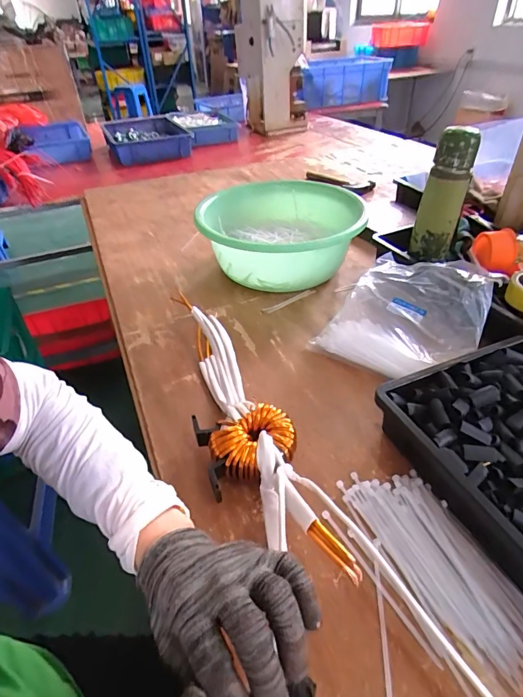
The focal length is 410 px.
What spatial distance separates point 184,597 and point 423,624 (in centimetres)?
21.5

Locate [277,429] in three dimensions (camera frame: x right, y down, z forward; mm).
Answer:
(17, 88, 439)

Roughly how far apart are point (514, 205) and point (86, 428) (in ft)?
3.100

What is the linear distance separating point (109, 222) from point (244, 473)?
2.790 ft

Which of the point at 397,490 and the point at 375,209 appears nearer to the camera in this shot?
the point at 397,490

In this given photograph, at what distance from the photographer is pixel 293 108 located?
1746 mm

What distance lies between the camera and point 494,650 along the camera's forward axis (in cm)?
32.0

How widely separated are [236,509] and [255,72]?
65.25 inches

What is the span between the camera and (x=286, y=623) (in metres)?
0.246

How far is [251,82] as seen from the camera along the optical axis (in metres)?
1.621

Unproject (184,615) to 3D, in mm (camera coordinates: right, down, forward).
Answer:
(-48, 165, 250)

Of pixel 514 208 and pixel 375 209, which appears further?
pixel 375 209

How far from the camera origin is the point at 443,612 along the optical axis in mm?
342

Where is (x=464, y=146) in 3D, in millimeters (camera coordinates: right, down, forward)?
(308, -307, 616)

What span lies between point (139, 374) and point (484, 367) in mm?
455

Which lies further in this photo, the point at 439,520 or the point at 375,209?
the point at 375,209

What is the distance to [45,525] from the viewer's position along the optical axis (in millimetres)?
1052

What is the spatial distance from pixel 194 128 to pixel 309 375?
1.457 m

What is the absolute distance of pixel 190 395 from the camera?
1.828ft

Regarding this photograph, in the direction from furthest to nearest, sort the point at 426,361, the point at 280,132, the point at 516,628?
the point at 280,132, the point at 426,361, the point at 516,628

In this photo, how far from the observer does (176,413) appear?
0.531 metres

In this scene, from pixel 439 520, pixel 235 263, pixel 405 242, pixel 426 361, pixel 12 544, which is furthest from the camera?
pixel 12 544

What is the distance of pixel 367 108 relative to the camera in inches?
83.71
